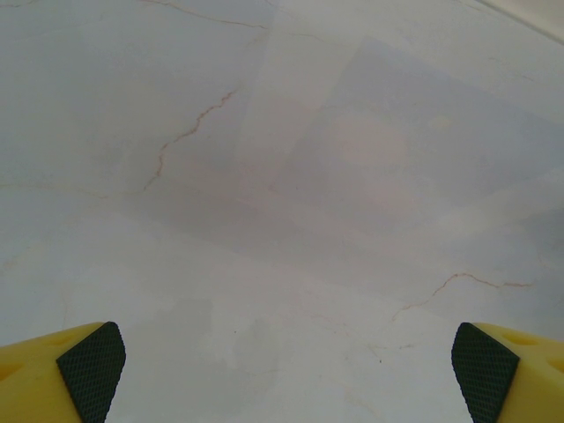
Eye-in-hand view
[request] Which one is more in the foreground, the spot at (473, 403) or the spot at (458, 36)? Tell me briefly.
[reply] It looks like the spot at (473, 403) is nearer.
[request] the depth at the spot at (410, 85), in metres? Tell me briefly.
[reply] Approximately 0.291 m.
[request] What's the distance from my viewpoint to the spot at (13, 115), in metres? Tell me briefly.
[reply] Estimated at 0.202 m.
[request] Compute the depth of the spot at (374, 61) in camera coordinates. (in metres) Tell me briefly.
[reply] About 0.289 m.
[request] What's the straight distance from the spot at (379, 295) over to the spot at (13, 115), in metres? Tell me briefly.
[reply] It comes to 0.251 m.
